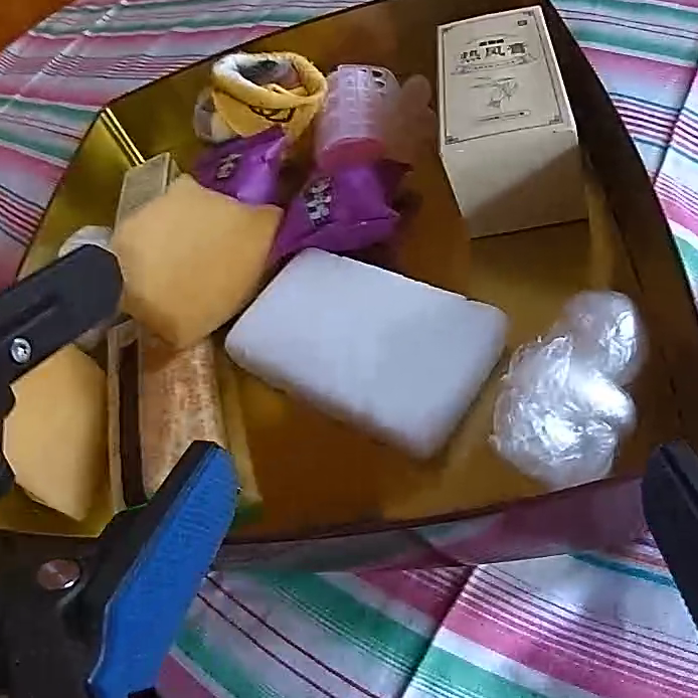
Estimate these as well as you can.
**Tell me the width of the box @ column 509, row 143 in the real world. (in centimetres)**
5.1 centimetres

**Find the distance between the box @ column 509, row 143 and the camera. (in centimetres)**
22.4 centimetres

